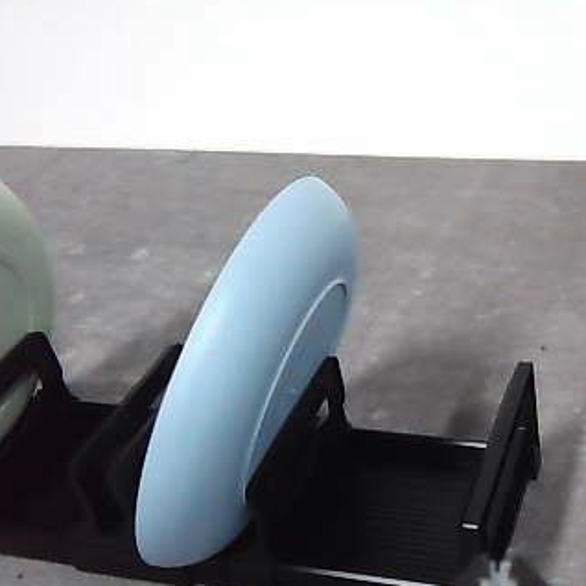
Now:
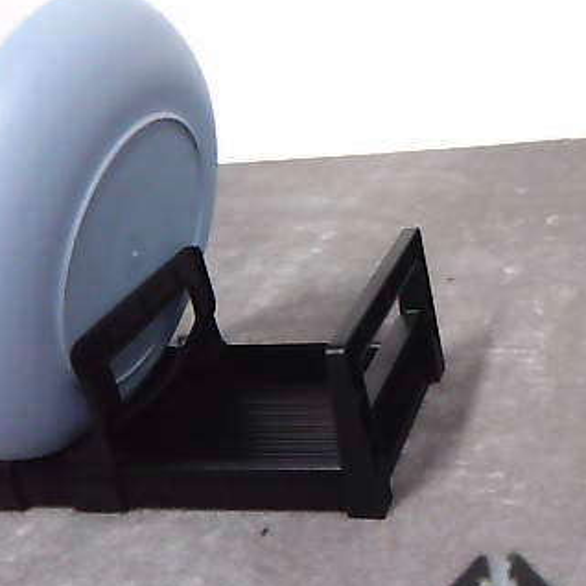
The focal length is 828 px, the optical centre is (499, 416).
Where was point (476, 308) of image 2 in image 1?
[567, 390]
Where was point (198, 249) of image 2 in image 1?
[335, 358]
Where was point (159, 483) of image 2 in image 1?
[306, 582]
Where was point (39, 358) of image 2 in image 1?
[227, 508]
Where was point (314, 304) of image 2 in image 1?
[419, 365]
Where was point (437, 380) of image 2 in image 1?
[534, 479]
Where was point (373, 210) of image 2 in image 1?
[467, 244]
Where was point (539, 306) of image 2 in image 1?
out of view
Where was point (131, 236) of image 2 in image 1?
[293, 383]
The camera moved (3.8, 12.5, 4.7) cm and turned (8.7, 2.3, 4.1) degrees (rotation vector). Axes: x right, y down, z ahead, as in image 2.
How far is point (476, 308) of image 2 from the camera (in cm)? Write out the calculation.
Same point in image 1: (567, 390)
Lens distortion: small
With the camera's turn undone = (567, 390) rotated by (-8.7, -2.3, -4.1) degrees = (536, 512)
Shift in y = 512 − 308 = 204 px
Pixels from centre = 512 − 416 = 96 px
Depth = (focal length × move down − pixels from centre × move ahead) ÷ shift = (828 × 12.5 − 96 × 4.7) ÷ 204 = (10350 − 451.2) ÷ 204 = 9898.8 ÷ 204 = 48.5 cm
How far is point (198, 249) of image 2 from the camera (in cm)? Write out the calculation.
Same point in image 1: (335, 358)
Lens distortion: small
With the camera's turn undone = (335, 358) rotated by (-8.7, -2.3, -4.1) degrees = (301, 497)
Shift in y = 497 − 249 = 248 px
Pixels from centre = 497 − 416 = 81 px
Depth = (focal length × move down − pixels from centre × move ahead) ÷ shift = (828 × 12.5 − 81 × 4.7) ÷ 248 = (10350 − 380.7) ÷ 248 = 9969.3 ÷ 248 = 40.2 cm
